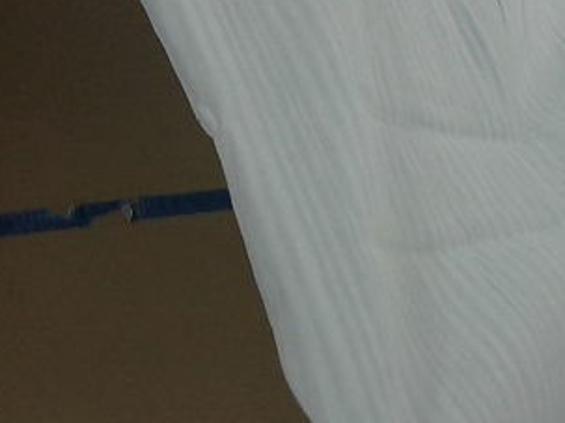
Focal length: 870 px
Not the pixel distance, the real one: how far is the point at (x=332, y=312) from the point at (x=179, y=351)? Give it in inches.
It comes to 5.7 in.
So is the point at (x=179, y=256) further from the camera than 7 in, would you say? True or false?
true
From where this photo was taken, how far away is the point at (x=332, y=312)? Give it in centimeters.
Estimated at 24.0 cm.
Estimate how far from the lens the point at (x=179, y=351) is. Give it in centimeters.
Roughly 37.0 cm.
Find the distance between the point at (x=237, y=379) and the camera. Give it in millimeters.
Roughly 375 mm.
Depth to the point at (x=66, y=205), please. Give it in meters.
0.360 m from the camera.
